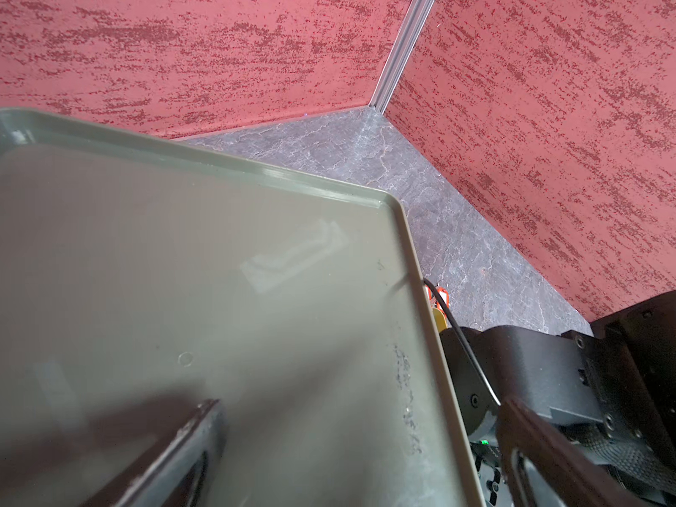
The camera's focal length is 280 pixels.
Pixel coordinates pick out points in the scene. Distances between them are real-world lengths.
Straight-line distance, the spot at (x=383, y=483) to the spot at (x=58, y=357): 118 millimetres.
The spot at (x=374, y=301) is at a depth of 147 millimetres.
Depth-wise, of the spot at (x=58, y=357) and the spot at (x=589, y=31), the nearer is the spot at (x=58, y=357).
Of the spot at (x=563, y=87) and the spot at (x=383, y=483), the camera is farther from the spot at (x=563, y=87).
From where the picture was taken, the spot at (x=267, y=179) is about 165 millimetres away.
